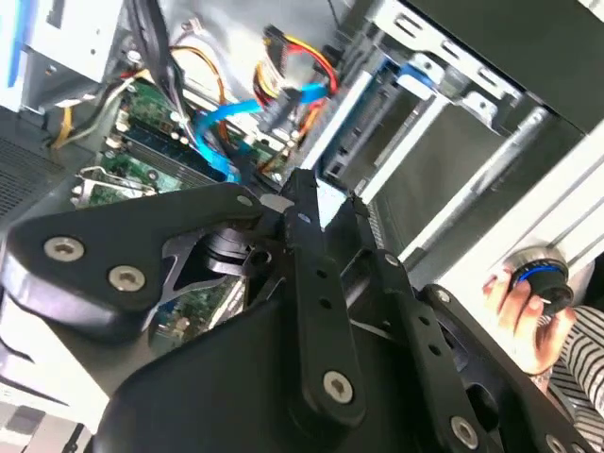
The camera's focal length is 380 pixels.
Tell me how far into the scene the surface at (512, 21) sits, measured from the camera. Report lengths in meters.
Its depth is about 0.154 meters.
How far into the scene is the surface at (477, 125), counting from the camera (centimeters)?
Depth: 25.5 centimeters.
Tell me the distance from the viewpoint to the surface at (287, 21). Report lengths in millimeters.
Around 311 millimeters.
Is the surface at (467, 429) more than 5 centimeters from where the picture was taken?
Yes
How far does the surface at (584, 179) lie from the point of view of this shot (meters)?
Approximately 0.383 meters.
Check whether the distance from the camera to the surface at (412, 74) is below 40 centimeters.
Yes
